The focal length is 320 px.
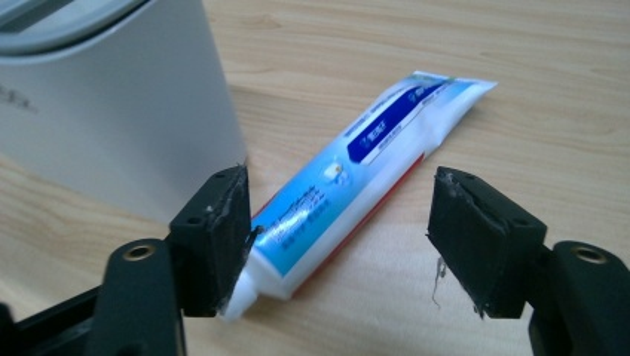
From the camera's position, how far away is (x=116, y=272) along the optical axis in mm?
62

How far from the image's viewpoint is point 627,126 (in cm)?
20.2

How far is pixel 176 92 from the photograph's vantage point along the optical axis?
4.93 inches

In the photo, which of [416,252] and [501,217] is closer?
[501,217]

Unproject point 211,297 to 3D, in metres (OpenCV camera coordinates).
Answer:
(-0.024, 0.028, 0.075)

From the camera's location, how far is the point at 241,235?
92mm

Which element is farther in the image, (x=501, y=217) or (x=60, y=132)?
(x=60, y=132)

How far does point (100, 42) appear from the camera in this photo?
9.2 cm

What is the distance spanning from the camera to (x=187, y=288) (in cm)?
7.4

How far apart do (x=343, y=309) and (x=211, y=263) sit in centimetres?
9.6

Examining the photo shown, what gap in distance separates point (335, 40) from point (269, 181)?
152 mm

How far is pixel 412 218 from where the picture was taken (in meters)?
0.175

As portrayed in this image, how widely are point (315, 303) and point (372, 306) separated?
2.7 centimetres

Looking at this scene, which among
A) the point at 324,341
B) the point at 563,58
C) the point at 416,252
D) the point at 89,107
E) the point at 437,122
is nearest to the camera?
the point at 89,107

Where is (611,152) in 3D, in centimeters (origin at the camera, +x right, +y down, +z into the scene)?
(17.9, -1.6, 19.2)

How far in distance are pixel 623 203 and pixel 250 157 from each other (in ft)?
0.693

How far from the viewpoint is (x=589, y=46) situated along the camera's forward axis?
25.1 centimetres

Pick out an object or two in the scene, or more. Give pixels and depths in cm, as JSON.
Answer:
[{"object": "toothpaste tube", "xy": [357, 166], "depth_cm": 15.8}, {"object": "grey bin", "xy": [112, 104], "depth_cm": 10.5}]
